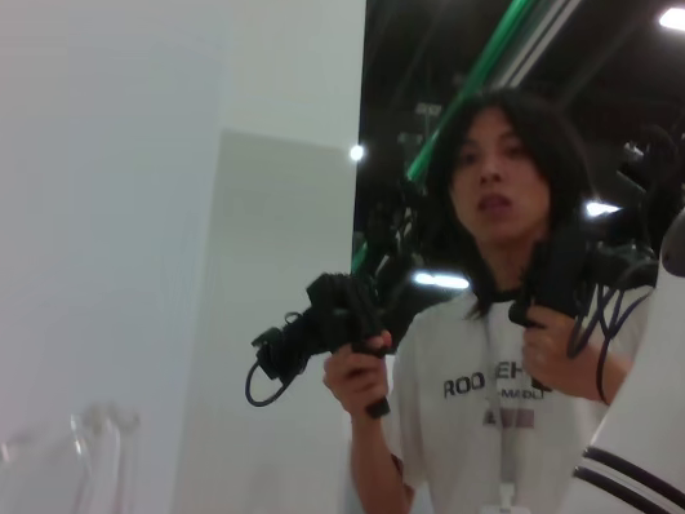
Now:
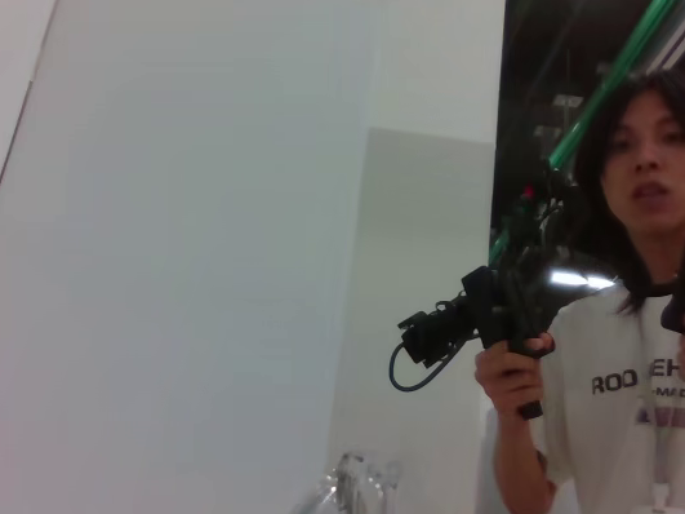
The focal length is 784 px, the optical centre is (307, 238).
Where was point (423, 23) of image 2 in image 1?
[286, 32]
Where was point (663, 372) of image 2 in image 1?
[508, 374]
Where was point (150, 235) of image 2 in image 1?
out of view
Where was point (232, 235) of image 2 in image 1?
[77, 251]
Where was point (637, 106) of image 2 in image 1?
[481, 121]
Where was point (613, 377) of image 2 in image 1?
[463, 380]
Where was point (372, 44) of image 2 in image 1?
[225, 54]
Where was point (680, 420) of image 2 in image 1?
[523, 420]
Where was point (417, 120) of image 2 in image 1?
[281, 128]
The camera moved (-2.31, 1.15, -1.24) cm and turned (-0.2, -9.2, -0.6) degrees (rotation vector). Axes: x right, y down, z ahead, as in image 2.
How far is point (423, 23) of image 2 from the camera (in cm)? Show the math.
Same point in image 1: (286, 32)
Lens distortion: small
Corrected for the turn = (286, 32) rotated by (0.2, 9.2, 0.6) degrees = (415, 28)
Parallax in x = 415 − 423 = -8 px, too small to triangulate
Depth ≈ 218.3 cm
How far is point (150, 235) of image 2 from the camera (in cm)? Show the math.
Same point in image 1: out of view, so can't triangulate
Depth ≈ 85.1 cm
